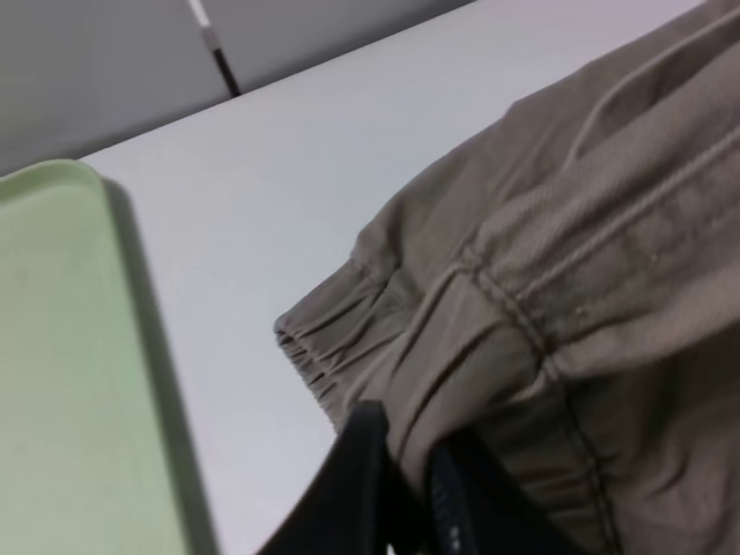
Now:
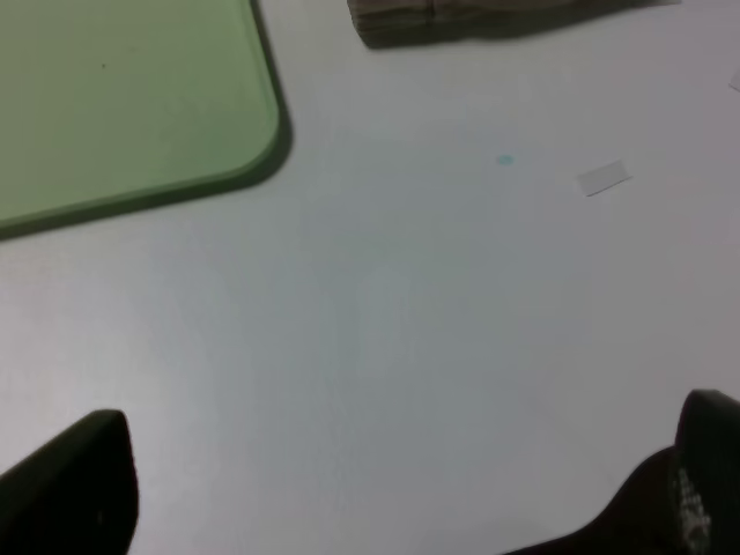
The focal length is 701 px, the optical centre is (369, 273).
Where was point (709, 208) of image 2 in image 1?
out of view
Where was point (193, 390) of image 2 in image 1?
out of view
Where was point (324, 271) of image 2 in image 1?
out of view
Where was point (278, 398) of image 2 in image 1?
out of view
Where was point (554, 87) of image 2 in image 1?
out of view
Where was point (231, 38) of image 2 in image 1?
out of view
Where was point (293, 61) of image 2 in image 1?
out of view
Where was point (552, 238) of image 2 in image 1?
out of view
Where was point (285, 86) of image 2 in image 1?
out of view
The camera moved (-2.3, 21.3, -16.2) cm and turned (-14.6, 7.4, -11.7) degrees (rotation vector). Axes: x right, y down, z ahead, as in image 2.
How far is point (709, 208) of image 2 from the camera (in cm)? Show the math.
Same point in image 1: out of view, so can't triangulate
Depth by eye ≈ 37.0 cm
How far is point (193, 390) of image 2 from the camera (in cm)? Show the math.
Same point in image 1: out of view, so can't triangulate
Depth by eye ≈ 32.8 cm
